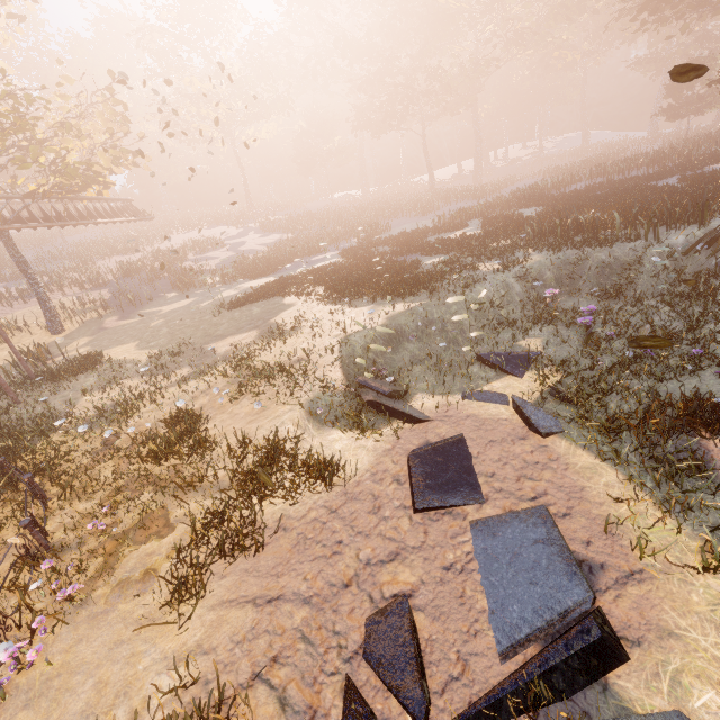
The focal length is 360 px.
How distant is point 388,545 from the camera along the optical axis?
522 cm

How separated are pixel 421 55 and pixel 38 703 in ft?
179

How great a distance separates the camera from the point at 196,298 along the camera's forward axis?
24875 mm

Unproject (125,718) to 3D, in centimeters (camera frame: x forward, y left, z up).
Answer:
(378, 246, -376)

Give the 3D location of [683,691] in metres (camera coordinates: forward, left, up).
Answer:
(3.19, -2.87, -2.94)

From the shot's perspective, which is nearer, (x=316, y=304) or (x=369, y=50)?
(x=316, y=304)

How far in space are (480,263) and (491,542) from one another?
11.8 metres

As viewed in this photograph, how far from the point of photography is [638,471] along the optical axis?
5297 millimetres

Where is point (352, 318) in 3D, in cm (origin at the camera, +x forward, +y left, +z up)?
(1209, 25, 138)

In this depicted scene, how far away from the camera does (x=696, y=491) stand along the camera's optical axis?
469 cm

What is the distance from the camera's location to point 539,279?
1271 centimetres

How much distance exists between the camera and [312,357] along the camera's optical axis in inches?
406

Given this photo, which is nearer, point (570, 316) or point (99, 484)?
point (99, 484)

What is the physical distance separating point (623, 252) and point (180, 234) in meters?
50.3

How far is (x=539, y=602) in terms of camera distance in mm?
4035

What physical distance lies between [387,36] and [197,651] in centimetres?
5380

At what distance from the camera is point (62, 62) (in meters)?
18.4

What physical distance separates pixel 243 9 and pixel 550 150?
62.7 metres

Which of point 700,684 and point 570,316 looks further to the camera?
point 570,316

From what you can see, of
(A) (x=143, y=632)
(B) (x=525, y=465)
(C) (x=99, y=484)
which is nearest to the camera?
(A) (x=143, y=632)

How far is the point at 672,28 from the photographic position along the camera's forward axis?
4500 centimetres

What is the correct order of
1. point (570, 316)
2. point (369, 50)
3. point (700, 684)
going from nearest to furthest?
point (700, 684) < point (570, 316) < point (369, 50)

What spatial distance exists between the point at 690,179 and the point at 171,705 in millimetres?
27265
